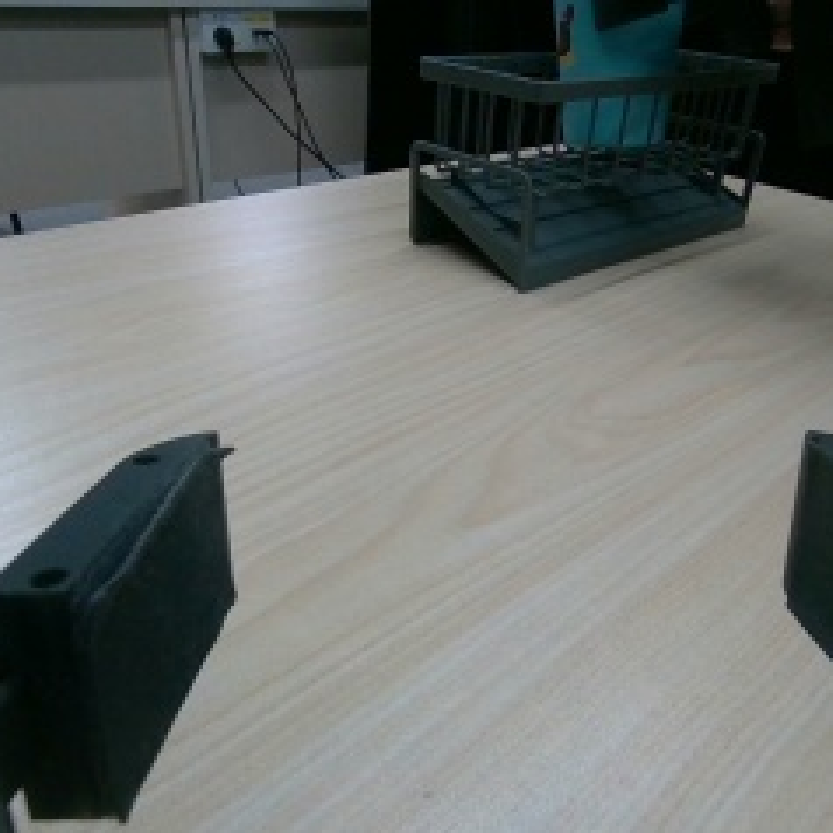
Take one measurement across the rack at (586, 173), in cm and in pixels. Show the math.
Real size ≈ 9.8 cm
Edges: (593, 82), (593, 267)
Size in the image = 267 - 82 = 185 px
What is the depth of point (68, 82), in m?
1.385
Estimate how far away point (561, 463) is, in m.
0.271
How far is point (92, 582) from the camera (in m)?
0.067
